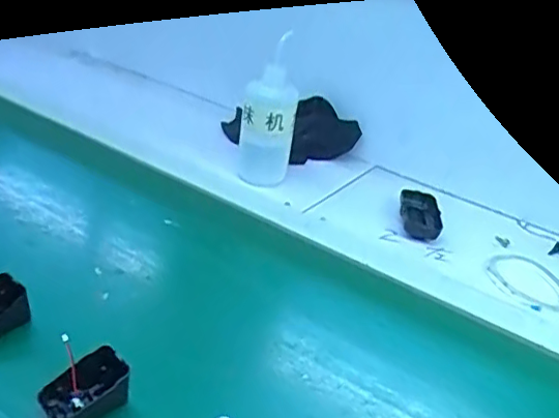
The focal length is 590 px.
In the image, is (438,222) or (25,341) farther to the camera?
(438,222)

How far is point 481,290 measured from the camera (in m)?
0.732

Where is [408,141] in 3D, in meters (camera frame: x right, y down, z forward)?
(0.217, -0.114, 1.000)

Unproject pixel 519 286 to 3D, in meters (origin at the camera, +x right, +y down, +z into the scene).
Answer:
(0.302, 0.097, 0.750)

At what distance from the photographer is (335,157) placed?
1.044 m

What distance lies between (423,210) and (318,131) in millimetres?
233

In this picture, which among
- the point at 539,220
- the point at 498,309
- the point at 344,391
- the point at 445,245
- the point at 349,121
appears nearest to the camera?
the point at 344,391

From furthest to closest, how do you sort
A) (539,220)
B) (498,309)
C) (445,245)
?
1. (539,220)
2. (445,245)
3. (498,309)

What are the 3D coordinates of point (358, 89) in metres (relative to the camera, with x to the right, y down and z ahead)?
(0.134, -0.203, 1.009)

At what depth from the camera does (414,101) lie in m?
0.975

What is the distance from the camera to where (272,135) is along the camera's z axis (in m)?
0.882

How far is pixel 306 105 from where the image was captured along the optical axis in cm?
97.2

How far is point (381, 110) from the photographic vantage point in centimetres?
100.4

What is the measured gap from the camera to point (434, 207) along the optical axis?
894 millimetres

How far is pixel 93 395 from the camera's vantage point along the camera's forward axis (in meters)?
0.490

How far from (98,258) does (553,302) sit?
55.8cm

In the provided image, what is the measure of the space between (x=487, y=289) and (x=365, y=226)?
19.5cm

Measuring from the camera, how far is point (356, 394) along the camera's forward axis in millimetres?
554

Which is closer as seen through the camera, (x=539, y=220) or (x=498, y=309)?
(x=498, y=309)

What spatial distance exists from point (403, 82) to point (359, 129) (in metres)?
0.128

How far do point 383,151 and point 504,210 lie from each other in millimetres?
220

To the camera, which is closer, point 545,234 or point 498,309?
point 498,309

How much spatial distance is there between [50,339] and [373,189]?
54.3cm
